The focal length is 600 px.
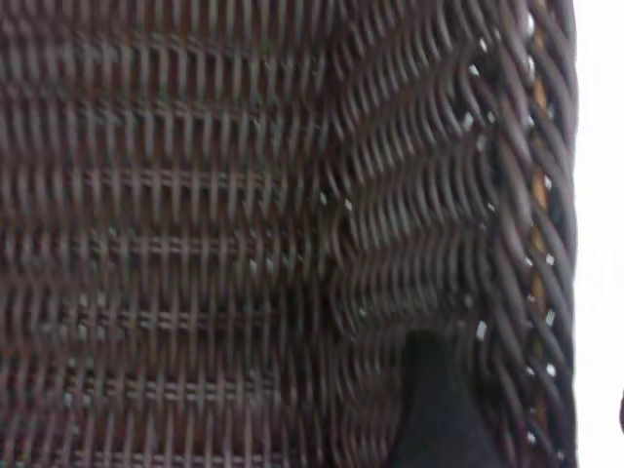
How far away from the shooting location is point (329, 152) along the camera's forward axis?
0.680 feet

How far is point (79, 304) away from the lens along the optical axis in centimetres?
19.5

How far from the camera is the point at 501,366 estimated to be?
0.405 feet

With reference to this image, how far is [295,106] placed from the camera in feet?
0.688

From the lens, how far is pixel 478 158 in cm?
13.7

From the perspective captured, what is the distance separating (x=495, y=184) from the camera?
0.130 metres

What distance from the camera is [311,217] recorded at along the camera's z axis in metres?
0.205

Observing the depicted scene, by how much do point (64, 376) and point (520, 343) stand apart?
0.468 ft

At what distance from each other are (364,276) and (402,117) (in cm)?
5.0

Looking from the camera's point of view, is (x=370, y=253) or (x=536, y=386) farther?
(x=370, y=253)

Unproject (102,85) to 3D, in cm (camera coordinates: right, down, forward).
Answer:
(-7.3, -5.3, 20.4)

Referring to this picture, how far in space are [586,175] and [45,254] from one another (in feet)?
0.651

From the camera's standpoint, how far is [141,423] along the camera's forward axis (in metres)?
0.192

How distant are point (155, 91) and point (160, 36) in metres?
0.019

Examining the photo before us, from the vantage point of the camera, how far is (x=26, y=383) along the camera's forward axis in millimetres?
192

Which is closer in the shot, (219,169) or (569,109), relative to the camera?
(569,109)

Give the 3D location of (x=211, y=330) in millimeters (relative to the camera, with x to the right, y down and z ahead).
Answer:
(-35, 30, 198)

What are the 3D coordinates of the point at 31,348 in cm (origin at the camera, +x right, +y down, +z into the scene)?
(-9.2, 3.5, 19.3)

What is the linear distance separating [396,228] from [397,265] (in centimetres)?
1.1

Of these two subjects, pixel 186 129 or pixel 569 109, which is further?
pixel 186 129
